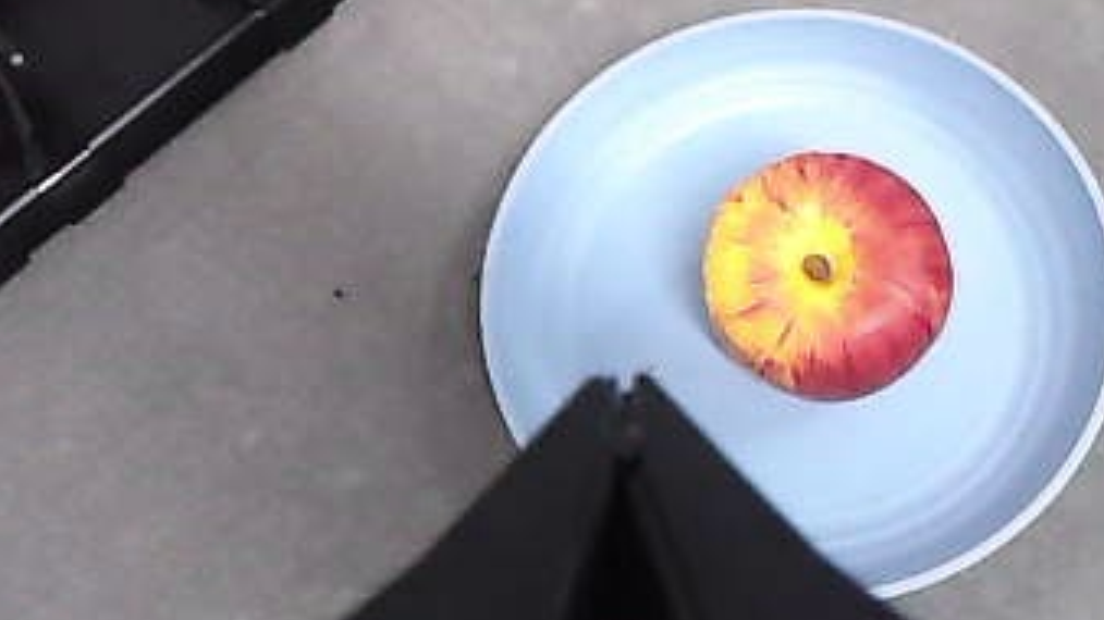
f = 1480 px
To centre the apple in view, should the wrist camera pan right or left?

Right

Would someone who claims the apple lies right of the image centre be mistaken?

No

